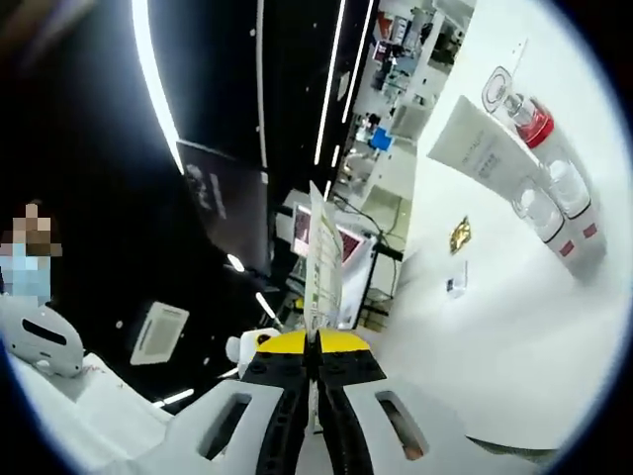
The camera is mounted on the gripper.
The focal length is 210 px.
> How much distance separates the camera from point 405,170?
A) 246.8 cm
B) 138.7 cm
A)
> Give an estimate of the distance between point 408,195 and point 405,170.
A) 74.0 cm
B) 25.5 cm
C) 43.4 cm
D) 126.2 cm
C)
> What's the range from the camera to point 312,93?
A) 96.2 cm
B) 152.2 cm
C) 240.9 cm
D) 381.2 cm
D)
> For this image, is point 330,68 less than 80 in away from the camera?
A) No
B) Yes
A)
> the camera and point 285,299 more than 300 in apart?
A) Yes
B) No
B)
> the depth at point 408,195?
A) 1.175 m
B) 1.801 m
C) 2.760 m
C)
